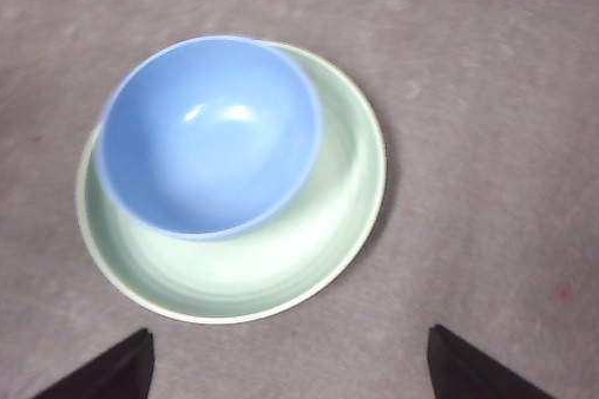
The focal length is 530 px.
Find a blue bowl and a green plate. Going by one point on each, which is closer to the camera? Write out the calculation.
Blue bowl: at (211, 129), depth ≈ 38.8 cm
Green plate: at (248, 276), depth ≈ 34.5 cm
Depths: 34.5 < 38.8
Answer: green plate
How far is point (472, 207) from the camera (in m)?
0.349
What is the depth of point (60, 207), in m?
0.380
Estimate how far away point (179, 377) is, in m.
0.330
